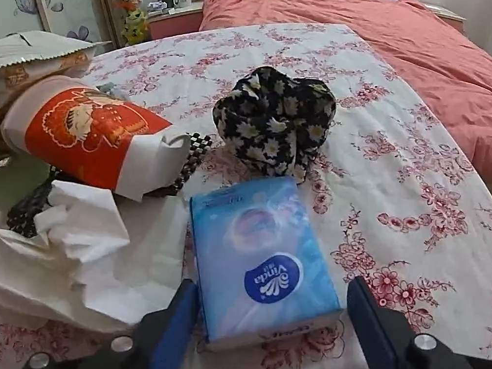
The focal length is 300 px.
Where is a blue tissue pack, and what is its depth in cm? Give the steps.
Location: (261, 255)
Edge pixels: (196, 274), (319, 245)
Size in the image = sqrt((319 - 196)^2 + (274 - 245)^2) = 126 px
True size ≈ 5.1 cm
Distance from the camera = focal length * true size / size in the image = 300 * 5.1 / 126 = 12.1 cm
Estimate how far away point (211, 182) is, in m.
0.176
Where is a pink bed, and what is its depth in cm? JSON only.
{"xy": [422, 59], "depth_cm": 94.5}
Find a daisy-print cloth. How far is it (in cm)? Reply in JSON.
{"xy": [276, 128], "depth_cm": 13.5}
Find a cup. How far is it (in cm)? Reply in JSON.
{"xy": [90, 138], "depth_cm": 11.0}
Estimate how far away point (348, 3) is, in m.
1.527
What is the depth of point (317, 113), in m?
0.143
